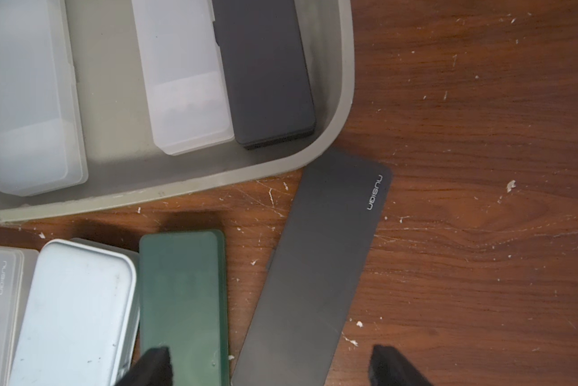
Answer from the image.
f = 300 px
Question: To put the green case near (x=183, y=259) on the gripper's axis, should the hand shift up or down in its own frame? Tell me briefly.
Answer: Go down.

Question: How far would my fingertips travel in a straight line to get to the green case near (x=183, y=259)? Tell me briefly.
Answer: Roughly 16.5 cm.

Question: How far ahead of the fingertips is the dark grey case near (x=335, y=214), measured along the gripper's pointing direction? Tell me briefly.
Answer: Roughly 14.7 cm.

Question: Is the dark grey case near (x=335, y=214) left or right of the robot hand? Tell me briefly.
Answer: I'm going with right.

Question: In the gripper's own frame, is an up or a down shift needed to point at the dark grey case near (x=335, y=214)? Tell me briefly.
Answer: The gripper should go down.

